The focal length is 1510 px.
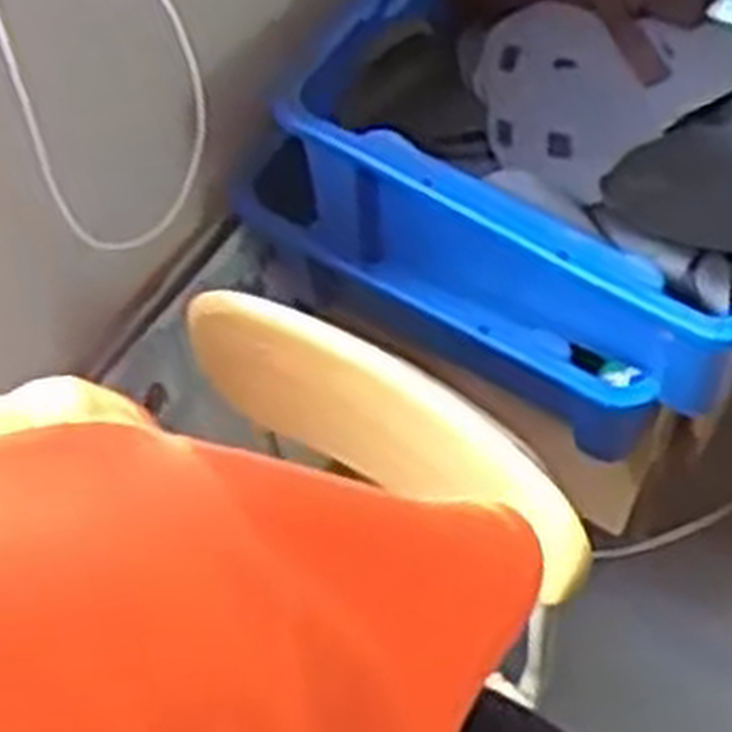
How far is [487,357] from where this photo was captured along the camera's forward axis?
51.60 inches

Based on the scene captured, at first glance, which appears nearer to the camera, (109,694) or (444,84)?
(109,694)

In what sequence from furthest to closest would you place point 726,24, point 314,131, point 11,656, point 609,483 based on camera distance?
point 609,483 → point 726,24 → point 314,131 → point 11,656

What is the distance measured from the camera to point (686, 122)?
1.24 meters

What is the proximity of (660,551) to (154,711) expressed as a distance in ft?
5.06

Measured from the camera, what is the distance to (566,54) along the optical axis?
4.121 ft

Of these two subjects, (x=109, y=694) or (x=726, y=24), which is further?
(x=726, y=24)

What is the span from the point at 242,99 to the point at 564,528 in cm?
56.3

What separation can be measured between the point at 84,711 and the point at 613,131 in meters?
1.04

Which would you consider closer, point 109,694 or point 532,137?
point 109,694

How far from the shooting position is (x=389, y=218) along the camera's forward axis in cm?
120.4

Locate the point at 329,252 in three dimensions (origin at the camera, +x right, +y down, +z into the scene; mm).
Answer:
(-31, -98, 1323)

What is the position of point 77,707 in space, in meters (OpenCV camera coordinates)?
(-0.046, 0.055, 0.249)

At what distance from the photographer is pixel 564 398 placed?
1296mm

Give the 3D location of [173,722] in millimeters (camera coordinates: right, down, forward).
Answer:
(-32, 61, 260)

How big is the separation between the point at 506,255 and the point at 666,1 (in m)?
0.31

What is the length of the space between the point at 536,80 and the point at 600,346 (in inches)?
9.14

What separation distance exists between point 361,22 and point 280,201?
171 millimetres

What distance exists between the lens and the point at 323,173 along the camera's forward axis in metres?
1.21

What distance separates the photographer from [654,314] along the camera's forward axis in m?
1.12

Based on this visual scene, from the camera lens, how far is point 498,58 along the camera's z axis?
125.6 cm

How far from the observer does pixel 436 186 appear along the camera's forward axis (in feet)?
3.71

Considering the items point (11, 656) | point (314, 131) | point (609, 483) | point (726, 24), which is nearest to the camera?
point (11, 656)
